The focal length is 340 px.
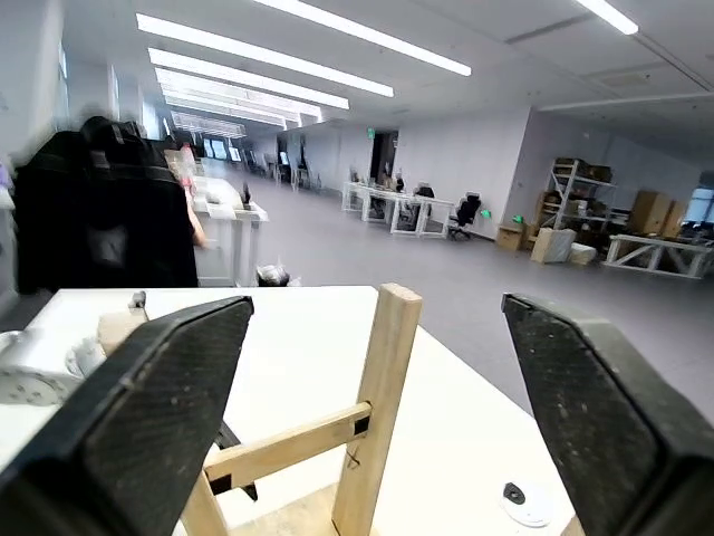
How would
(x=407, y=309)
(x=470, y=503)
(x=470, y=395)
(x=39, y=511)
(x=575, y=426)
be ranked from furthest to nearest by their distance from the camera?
(x=470, y=395) > (x=470, y=503) > (x=407, y=309) > (x=575, y=426) > (x=39, y=511)

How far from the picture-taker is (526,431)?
461mm

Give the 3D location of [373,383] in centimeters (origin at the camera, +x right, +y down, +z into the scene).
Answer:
(0.2, 6.7, 23.0)

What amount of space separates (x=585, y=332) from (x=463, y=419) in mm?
451

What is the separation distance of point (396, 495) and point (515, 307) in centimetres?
33.3

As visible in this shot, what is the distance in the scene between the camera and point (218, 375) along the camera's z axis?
0.265ft

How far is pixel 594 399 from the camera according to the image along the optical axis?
0.06 m

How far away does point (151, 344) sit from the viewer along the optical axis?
0.06 meters

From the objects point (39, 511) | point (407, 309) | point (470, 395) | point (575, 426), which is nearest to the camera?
point (39, 511)

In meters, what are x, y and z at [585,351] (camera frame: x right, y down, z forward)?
(0.040, 0.013, 0.064)

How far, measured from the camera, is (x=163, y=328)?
6.6 centimetres

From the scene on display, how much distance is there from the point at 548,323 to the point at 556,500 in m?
0.39

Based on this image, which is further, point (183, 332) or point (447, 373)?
point (447, 373)

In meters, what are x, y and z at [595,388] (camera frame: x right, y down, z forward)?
(0.040, 0.019, 0.061)

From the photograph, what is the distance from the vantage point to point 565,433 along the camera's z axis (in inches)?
2.76

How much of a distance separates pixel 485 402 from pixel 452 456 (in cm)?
13.2

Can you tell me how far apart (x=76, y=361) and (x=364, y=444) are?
46.6 cm

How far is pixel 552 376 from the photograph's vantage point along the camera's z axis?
0.244 feet

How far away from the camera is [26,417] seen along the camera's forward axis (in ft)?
1.24

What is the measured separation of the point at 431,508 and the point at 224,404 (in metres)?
0.34

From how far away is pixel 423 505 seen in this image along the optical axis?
13.52 inches

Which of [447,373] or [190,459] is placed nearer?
[190,459]

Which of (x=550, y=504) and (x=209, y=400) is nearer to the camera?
(x=209, y=400)
